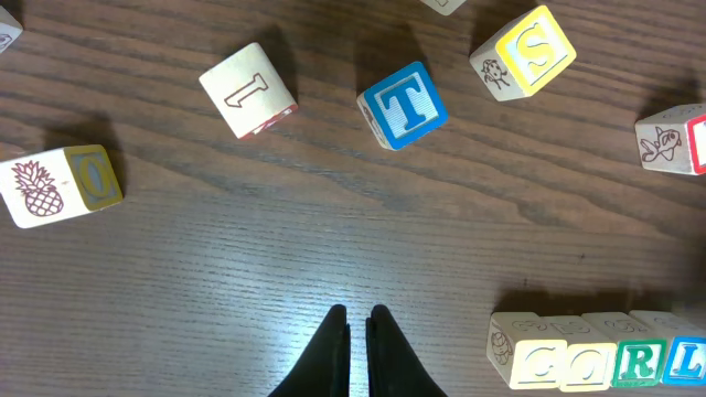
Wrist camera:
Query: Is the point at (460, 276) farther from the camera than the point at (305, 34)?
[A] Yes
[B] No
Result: A
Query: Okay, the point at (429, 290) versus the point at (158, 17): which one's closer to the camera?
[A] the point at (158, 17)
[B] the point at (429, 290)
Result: A
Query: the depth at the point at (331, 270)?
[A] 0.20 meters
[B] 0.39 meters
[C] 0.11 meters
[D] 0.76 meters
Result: A
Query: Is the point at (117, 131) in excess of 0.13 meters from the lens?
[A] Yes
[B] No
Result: A
